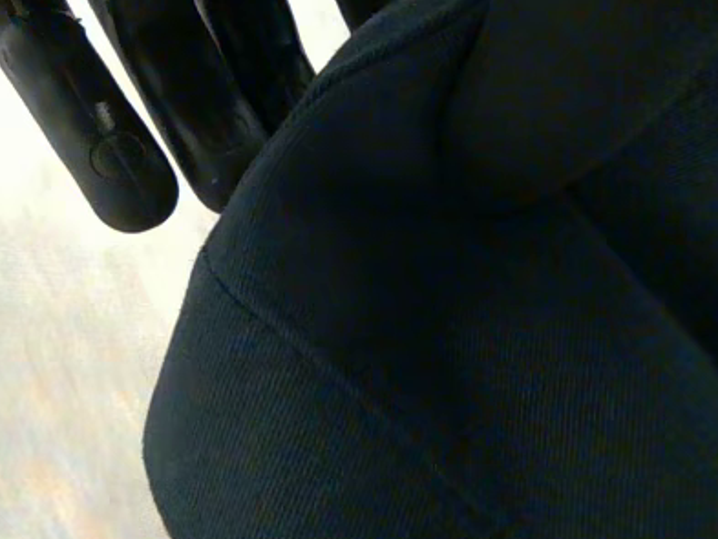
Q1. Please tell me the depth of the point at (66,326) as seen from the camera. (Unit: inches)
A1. Roughly 25.9 in.

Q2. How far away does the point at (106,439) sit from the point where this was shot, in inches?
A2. Roughly 25.4 in.

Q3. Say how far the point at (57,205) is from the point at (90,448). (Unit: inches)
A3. Roughly 8.9 in.

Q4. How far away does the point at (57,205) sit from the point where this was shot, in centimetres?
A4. Roughly 66.0 cm.

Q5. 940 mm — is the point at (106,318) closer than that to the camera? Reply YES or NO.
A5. YES.

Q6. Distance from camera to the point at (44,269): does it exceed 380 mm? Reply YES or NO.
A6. YES.

